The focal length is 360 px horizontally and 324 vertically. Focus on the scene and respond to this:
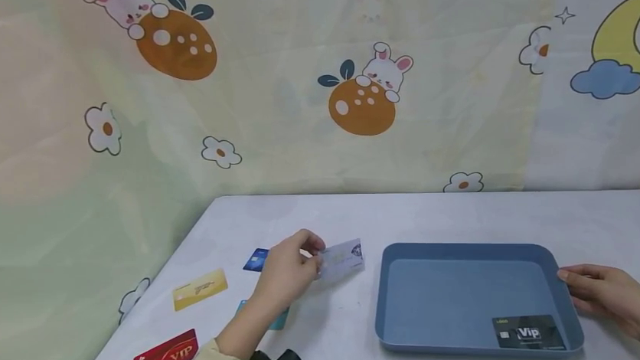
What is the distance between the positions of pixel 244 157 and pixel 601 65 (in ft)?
2.301

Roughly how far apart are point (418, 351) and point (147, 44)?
0.692 meters

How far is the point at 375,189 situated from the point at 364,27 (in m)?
0.379

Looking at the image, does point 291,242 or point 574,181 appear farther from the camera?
point 574,181

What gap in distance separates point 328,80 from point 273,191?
1.065 feet

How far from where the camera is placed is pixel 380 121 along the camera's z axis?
0.680 meters

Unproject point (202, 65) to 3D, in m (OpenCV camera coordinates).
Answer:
(-0.206, -0.228, 0.667)

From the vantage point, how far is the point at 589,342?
1.418ft

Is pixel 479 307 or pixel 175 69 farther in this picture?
pixel 175 69

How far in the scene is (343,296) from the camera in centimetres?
59.5

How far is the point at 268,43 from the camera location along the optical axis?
630 millimetres

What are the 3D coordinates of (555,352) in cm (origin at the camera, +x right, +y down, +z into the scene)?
(30.8, 25.3, 44.0)

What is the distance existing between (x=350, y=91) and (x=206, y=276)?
45.5 centimetres

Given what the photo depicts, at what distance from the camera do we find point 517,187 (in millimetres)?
738

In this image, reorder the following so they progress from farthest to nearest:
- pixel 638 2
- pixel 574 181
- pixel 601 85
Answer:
pixel 574 181 > pixel 601 85 > pixel 638 2

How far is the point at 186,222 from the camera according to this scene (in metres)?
0.821

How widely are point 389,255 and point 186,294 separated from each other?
35.4 centimetres

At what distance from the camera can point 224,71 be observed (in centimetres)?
67.6

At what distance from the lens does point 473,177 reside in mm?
731

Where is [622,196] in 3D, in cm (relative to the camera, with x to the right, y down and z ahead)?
(59.3, 3.8, 62.3)

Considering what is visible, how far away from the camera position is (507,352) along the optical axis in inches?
18.07

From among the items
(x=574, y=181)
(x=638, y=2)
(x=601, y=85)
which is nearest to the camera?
(x=638, y=2)

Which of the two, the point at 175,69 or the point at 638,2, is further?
the point at 175,69
